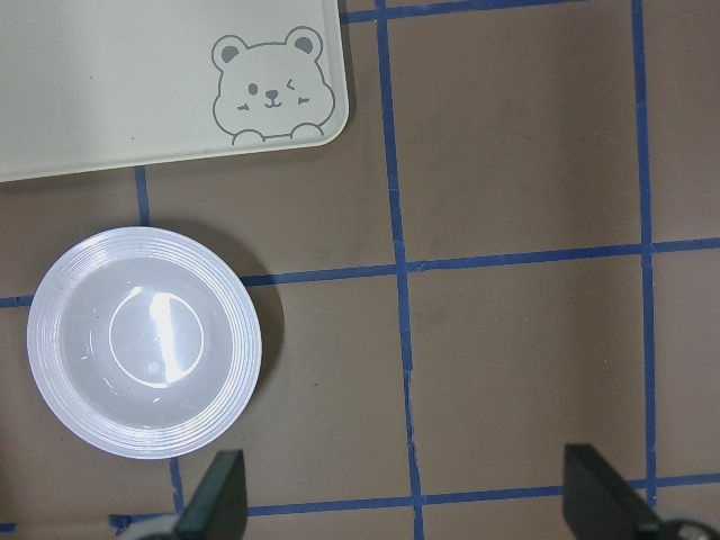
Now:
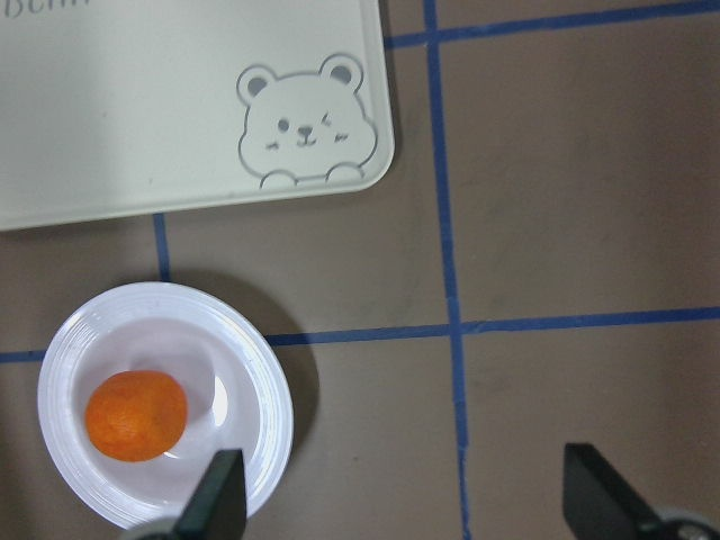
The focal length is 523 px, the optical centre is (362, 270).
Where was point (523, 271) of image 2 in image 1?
[458, 217]
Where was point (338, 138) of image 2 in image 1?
[300, 101]
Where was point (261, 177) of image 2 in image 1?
[233, 135]
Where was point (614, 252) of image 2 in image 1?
[532, 201]
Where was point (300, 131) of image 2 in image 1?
[268, 94]
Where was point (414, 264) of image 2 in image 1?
[367, 212]
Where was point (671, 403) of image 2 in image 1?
[579, 327]
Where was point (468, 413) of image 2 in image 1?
[413, 340]
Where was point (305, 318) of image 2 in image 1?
[272, 261]
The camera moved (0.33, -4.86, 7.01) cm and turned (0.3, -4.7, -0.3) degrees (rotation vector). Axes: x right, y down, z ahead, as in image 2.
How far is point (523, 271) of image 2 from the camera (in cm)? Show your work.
Match in image 1: (458, 217)
Lens distortion: small
Without the rotation = (458, 217) rotated by (-0.3, 4.7, 0.3) degrees = (503, 219)
Parallax in y = 219 − 271 = -52 px
Pixels from centre = 219 − 270 = -51 px
Depth = (focal length × move down − pixels from centre × move ahead) ÷ parallax = (523 × (-4.86) − (-51) × 7.01) ÷ (-52) = (-2541.78 − (-357.51)) ÷ (-52) = -2184.27 ÷ (-52) = 42.0 cm
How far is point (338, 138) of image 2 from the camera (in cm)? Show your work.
Match in image 1: (300, 101)
Lens distortion: small
Without the rotation = (300, 101) rotated by (-0.3, 4.7, 0.3) degrees = (344, 105)
Parallax in y = 105 − 138 = -33 px
Pixels from centre = 105 − 270 = -165 px
Depth = (focal length × move down − pixels from centre × move ahead) ÷ parallax = (523 × (-4.86) − (-165) × 7.01) ÷ (-33) = (-2541.78 − (-1156.65)) ÷ (-33) = -1385.13 ÷ (-33) = 42.0 cm
